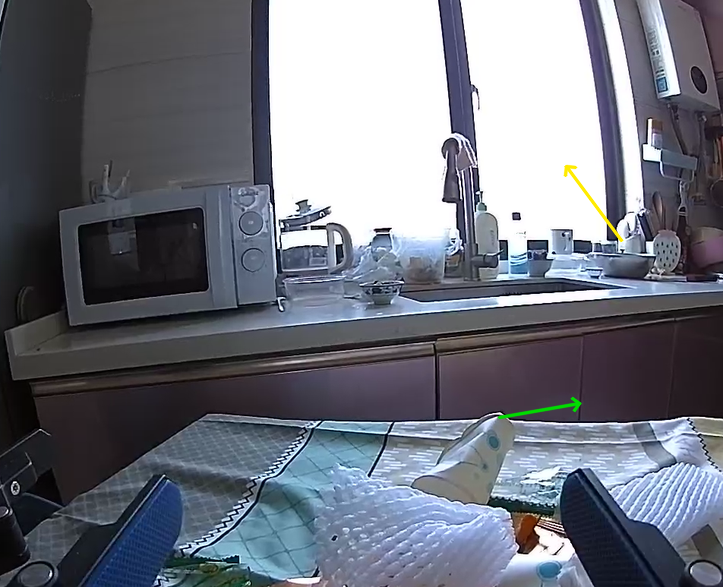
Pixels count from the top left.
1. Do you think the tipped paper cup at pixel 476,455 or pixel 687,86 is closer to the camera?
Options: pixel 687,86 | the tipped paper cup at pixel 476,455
the tipped paper cup at pixel 476,455
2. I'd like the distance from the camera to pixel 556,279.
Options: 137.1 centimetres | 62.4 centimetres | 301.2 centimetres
137.1 centimetres
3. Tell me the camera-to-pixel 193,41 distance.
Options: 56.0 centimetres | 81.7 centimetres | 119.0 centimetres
119.0 centimetres
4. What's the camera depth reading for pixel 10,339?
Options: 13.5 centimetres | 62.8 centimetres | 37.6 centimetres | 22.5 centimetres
62.8 centimetres
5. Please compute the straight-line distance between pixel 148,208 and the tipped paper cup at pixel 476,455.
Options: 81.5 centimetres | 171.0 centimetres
81.5 centimetres
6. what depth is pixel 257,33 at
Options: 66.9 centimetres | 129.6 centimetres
129.6 centimetres
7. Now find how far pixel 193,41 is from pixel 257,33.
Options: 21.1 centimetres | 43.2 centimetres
21.1 centimetres
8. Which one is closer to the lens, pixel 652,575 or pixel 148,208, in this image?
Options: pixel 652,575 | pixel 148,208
pixel 652,575
